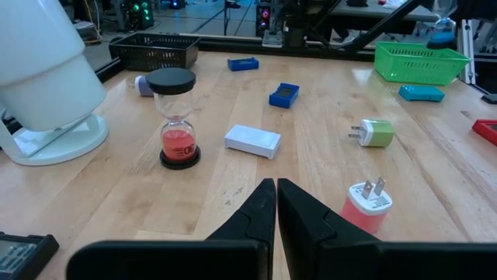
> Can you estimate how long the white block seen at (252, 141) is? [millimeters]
65 mm.
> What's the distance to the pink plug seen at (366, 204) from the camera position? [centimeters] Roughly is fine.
20 cm.
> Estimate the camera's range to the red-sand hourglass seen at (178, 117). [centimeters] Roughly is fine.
25 cm.
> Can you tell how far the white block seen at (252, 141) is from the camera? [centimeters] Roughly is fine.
29 cm.
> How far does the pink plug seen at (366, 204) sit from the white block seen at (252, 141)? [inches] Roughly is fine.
6 in.
